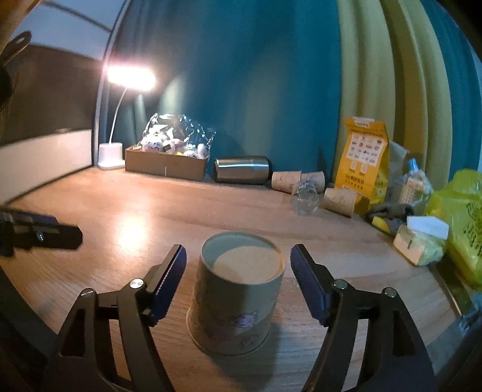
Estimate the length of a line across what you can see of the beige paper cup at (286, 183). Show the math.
Real size ≈ 6.0 cm
Edges: (286, 171), (286, 192)
Size in the image = 192 − 171 = 21 px
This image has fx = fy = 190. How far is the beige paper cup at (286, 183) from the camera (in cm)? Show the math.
Distance from the camera = focal length × real size ÷ size in the image = 190 × 6.0 ÷ 21 = 54.3 cm
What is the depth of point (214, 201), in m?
0.391
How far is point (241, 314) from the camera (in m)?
0.090
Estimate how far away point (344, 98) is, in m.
0.513
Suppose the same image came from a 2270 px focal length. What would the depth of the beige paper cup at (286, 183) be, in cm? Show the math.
Distance from the camera = focal length × real size ÷ size in the image = 2270 × 6.0 ÷ 21 = 648.6 cm
